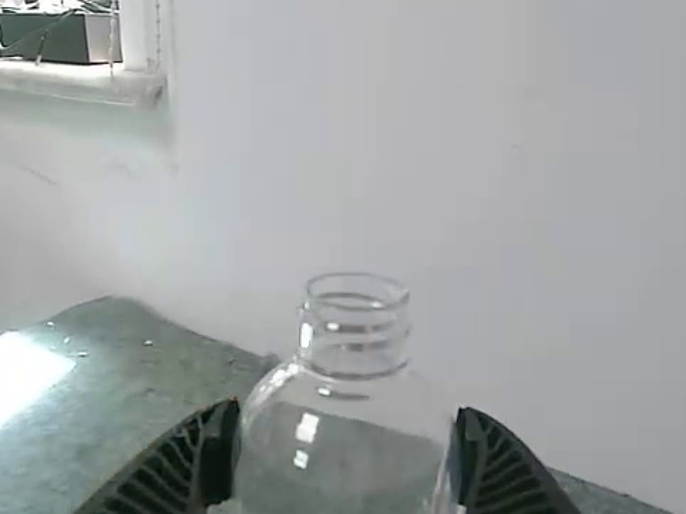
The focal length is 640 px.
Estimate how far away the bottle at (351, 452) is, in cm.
12.4
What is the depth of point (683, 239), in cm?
46.7
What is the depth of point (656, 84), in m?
0.441
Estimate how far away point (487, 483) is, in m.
0.107
